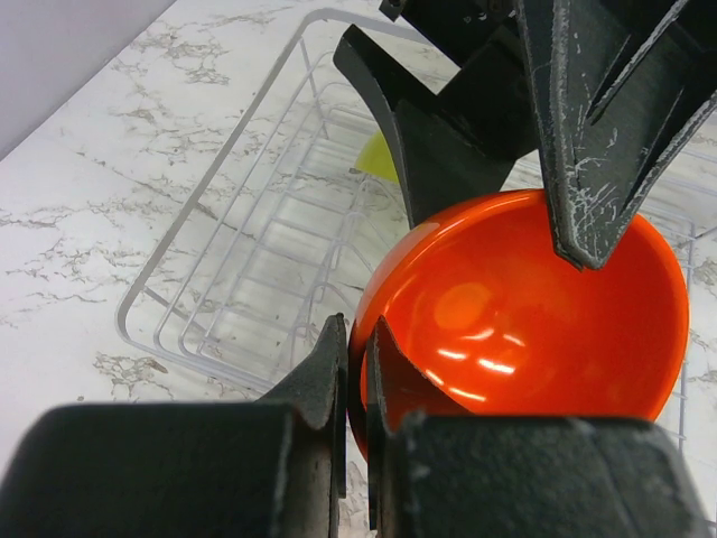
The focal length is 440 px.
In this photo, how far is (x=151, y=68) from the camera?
489mm

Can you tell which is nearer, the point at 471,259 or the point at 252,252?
the point at 471,259

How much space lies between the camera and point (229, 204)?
0.416 meters

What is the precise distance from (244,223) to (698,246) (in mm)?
427

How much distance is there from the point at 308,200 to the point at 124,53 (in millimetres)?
297

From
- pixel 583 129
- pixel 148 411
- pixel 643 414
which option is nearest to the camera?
pixel 148 411

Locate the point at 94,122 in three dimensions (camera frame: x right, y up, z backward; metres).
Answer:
(-0.284, 0.155, -0.456)

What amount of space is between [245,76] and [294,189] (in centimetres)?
16.4

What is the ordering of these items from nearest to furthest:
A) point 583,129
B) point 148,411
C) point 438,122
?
point 148,411 → point 583,129 → point 438,122

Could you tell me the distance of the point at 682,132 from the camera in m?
0.116

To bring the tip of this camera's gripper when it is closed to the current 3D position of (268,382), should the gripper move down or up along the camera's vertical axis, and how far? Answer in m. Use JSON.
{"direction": "down", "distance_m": 0.071}

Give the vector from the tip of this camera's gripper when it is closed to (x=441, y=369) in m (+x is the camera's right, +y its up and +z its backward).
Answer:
(0.032, -0.021, -0.027)

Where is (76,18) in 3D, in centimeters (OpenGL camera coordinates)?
(-29.4, 25.7, -44.3)

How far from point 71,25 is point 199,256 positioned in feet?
0.932

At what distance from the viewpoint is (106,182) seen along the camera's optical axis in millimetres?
426

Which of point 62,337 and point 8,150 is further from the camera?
point 8,150

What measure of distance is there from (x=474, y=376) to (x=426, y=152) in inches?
3.72

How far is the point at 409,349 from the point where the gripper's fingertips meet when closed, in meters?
0.031

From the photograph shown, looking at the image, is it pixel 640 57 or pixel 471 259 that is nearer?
pixel 640 57

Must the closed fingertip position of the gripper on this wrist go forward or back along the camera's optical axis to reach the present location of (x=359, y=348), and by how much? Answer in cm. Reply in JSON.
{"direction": "back", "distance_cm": 3.9}

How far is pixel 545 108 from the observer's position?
113 millimetres

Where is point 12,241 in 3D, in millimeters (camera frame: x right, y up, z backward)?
(-323, 27, -398)

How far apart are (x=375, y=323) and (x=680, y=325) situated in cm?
9.9

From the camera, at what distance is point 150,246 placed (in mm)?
399

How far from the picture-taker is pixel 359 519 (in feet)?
0.332

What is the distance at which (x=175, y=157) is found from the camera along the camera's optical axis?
439mm

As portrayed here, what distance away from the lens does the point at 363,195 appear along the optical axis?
0.424 meters
